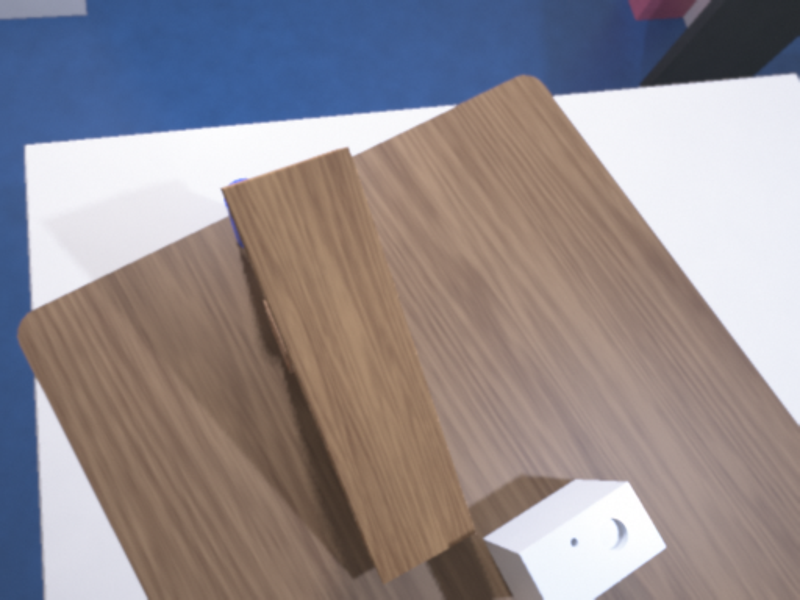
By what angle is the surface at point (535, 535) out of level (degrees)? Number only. 89
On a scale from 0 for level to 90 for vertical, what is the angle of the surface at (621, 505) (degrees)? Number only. 0
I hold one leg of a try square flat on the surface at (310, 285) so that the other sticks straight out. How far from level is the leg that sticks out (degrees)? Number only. 60
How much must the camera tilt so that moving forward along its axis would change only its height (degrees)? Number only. 19
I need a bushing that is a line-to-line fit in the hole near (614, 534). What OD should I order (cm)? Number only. 1.8
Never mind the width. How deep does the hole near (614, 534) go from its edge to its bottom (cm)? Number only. 0.6
